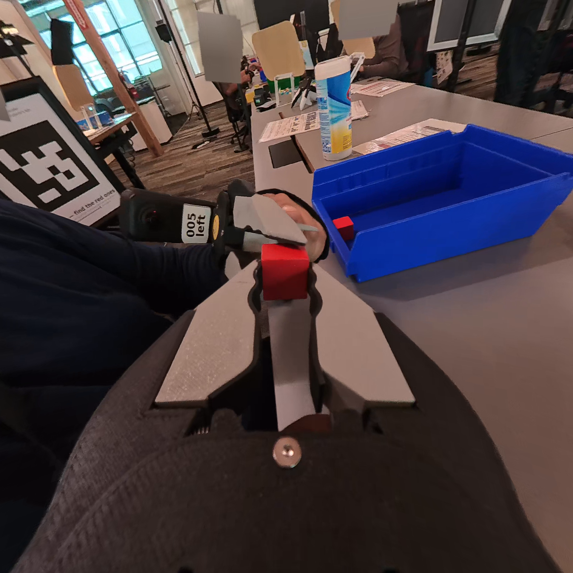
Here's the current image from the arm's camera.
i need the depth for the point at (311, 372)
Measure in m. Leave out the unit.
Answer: 0.077
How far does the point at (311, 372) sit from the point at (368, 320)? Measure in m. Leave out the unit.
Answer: 0.031
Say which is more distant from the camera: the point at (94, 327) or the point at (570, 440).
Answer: point at (94, 327)
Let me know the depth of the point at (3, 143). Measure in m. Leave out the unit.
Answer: 0.498
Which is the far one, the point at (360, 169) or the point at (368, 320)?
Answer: point at (360, 169)
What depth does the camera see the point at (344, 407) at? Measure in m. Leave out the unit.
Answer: 0.068
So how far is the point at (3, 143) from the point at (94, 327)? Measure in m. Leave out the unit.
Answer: 0.557
